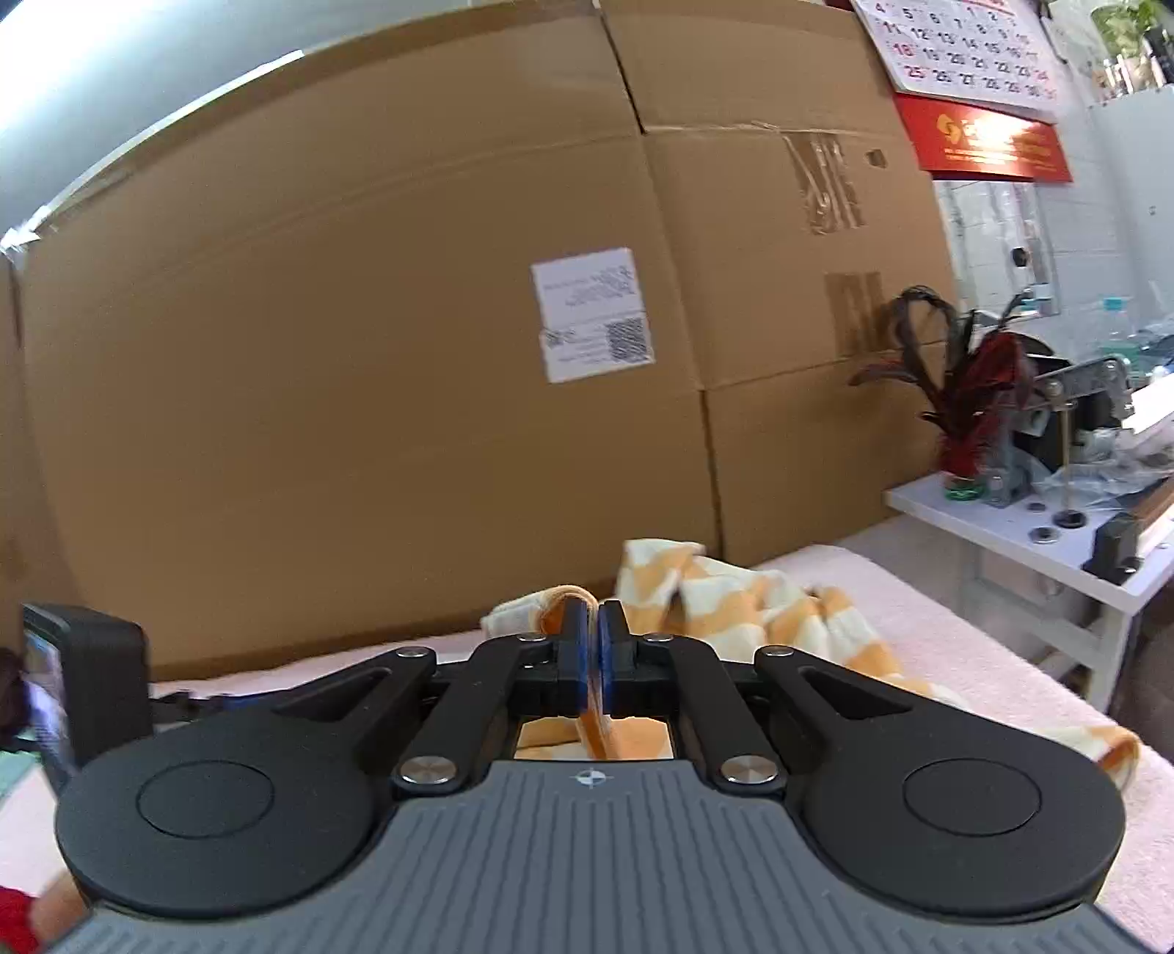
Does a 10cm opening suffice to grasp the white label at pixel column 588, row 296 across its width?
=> yes
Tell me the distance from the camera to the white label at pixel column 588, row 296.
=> 36.3cm
